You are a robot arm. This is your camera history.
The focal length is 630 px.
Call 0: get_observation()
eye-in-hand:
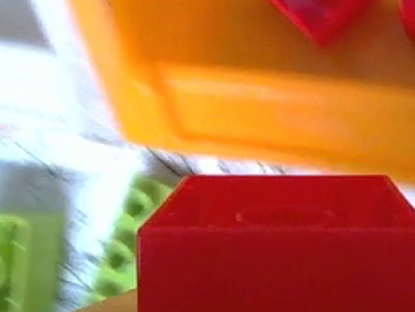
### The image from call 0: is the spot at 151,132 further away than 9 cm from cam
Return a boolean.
True

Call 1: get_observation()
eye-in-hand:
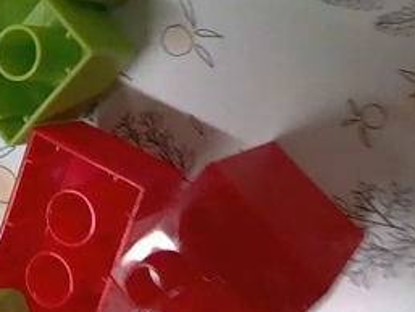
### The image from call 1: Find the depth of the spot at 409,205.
I'd say 14.0 cm.

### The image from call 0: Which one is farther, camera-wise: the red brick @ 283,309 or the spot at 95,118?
The spot at 95,118, I'd say.

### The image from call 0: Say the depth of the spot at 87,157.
Somewhere near 21.2 cm.

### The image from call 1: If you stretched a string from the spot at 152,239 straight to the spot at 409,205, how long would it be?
It's about 5.8 cm.

